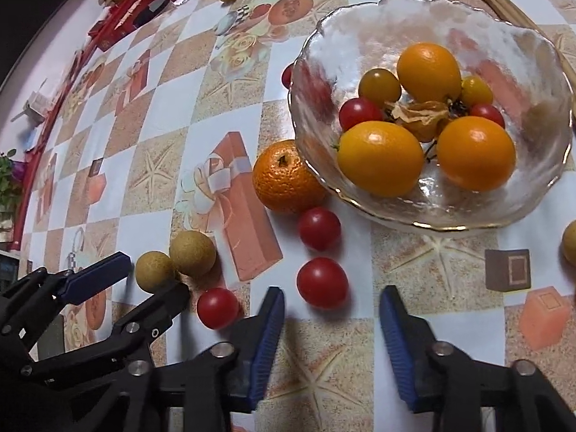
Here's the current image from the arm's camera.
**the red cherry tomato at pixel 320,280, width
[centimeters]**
about 2.3 centimeters

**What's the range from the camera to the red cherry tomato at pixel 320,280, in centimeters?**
about 11.7 centimeters

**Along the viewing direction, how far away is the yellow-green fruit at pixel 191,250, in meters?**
about 0.133 meters

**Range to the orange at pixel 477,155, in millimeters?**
about 101 millimeters

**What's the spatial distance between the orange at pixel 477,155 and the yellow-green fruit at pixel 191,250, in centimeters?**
about 13.8 centimeters

